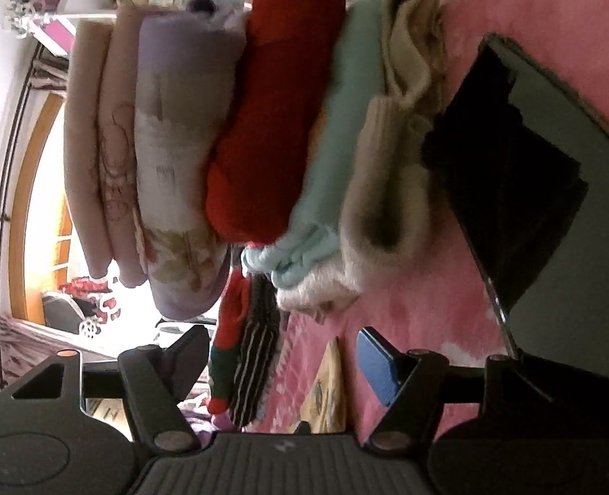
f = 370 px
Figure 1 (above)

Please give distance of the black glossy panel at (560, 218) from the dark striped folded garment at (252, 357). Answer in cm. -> ~43.2 centimetres
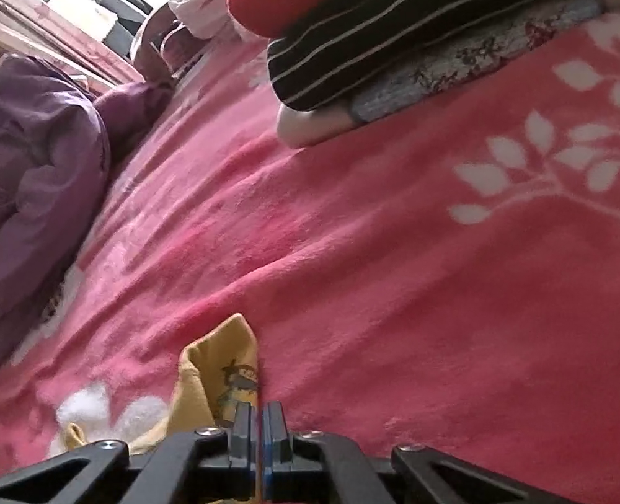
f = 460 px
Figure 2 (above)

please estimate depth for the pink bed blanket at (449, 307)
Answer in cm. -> ~14.4 centimetres
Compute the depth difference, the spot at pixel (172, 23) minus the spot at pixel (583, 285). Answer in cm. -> ~53.3 centimetres
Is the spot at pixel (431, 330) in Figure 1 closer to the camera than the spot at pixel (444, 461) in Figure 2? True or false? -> false
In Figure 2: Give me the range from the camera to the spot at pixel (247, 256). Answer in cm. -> ~23.8 centimetres
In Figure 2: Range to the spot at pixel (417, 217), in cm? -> ~17.2 centimetres
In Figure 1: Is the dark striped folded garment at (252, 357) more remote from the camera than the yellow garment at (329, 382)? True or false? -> true
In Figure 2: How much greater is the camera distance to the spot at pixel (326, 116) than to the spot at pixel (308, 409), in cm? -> ~7.2 centimetres
